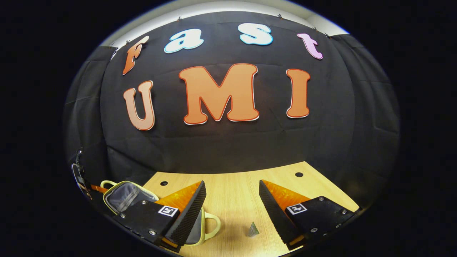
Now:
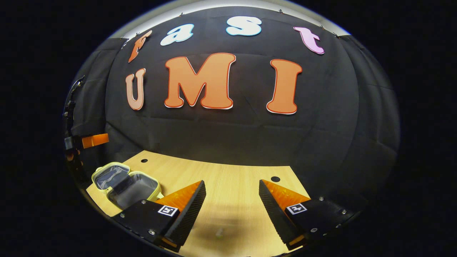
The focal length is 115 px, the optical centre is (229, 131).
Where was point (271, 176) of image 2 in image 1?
[295, 173]
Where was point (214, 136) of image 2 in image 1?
[242, 147]
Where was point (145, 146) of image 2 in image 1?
[159, 167]
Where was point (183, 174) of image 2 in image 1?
[217, 189]
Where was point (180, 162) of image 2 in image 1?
[206, 178]
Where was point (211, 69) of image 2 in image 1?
[235, 81]
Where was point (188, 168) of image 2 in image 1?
[218, 182]
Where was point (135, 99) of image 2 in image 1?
[142, 118]
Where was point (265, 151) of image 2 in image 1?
[286, 152]
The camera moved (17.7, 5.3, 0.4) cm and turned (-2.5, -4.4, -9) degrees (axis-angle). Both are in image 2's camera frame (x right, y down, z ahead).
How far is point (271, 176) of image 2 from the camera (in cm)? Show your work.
Match in image 1: (295, 173)
Lens distortion: too large to triangulate
Depth by eye ~ 55.9 cm
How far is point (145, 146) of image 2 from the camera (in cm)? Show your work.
Match in image 1: (159, 167)
Lens distortion: too large to triangulate
Depth by eye ~ 68.2 cm
